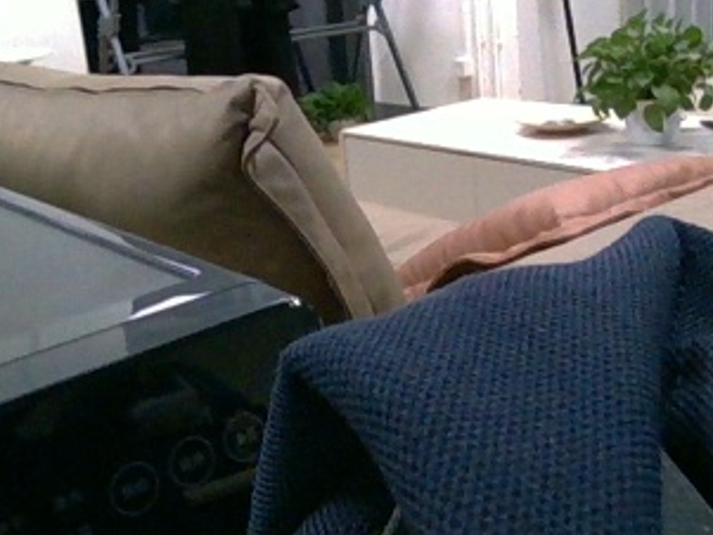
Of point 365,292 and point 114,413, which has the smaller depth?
Of the two, point 365,292 and point 114,413, the one nearest the camera is point 114,413.

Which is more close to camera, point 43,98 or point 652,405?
Comparing point 43,98 with point 652,405, the nearer to the camera is point 652,405.

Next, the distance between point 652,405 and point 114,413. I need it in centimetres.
The distance from point 652,405 to point 114,413 is 30.5 centimetres.

